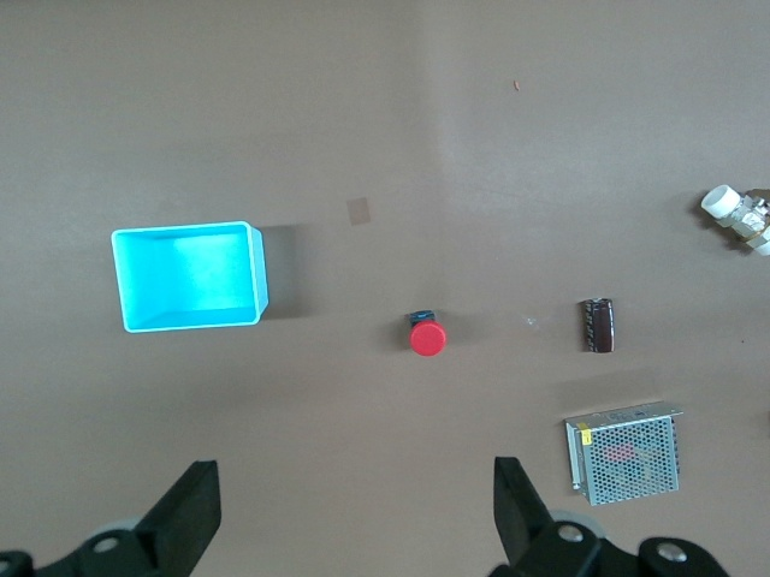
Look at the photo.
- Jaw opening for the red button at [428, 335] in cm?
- 3.7 cm
